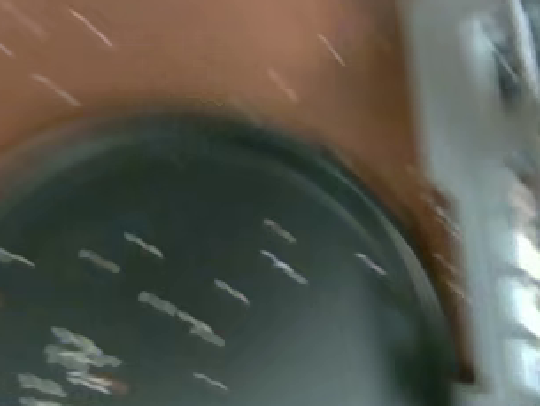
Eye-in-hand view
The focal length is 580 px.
Which is more close to camera, point (66, 217) or point (422, 71)?
point (66, 217)
Tell me how far into the scene point (89, 199) sits, measured from the camera. In mm, please.
346 mm
How far do you reckon point (183, 172) is from point (229, 314) in mm?
96 mm
what is distance between point (66, 217) and point (146, 39)
In mm, please.
130 mm
i need the depth for point (183, 172)
In mm, please.
370 mm
what's the real distance point (422, 71) to point (156, 291)
In mm, please.
251 mm
From this vantage point, how far off is point (146, 39) in mm?
382 mm
What depth does the camera see point (229, 314) at in mm?
366 mm
